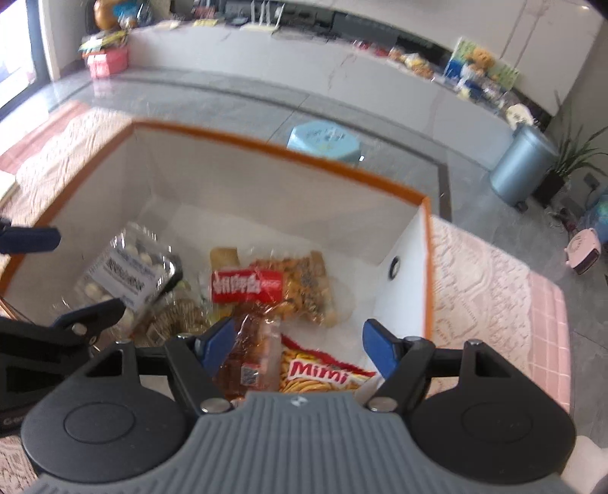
How far off is the spot at pixel (185,45) from whoever took this picture (millimeters)?
About 1225 mm
what is distance between the spot at pixel (282,225) and the spot at pixel (320,51)
[millimeters]
About 1292 mm
Looking at this photo, is the spot at pixel (340,210) farther from the camera than the spot at pixel (492,320)? Return a boolean.
False
Tell me which of the spot at pixel (177,358) and the spot at pixel (320,51) is more distant from the lens.
The spot at pixel (320,51)
Need depth of the spot at pixel (260,25) from the camera. [millimeters]
About 1165 mm
